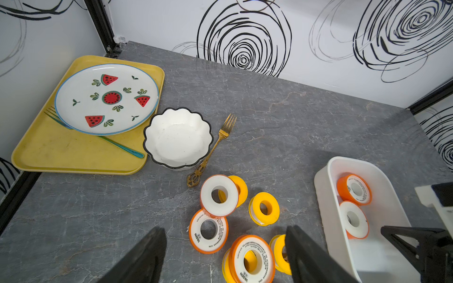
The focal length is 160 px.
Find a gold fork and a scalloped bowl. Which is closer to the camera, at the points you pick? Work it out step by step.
Gold fork: pixel (225, 130), depth ≈ 41.3 cm
Scalloped bowl: pixel (178, 136), depth ≈ 36.9 cm
Depths: 36.9 < 41.3
Answer: scalloped bowl
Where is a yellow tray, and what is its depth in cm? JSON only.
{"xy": [52, 148], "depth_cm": 30.8}
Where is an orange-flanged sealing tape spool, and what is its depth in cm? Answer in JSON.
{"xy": [353, 188], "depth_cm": 38.3}
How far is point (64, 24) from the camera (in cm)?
37.3
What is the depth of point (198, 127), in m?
0.380
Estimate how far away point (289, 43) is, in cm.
51.4
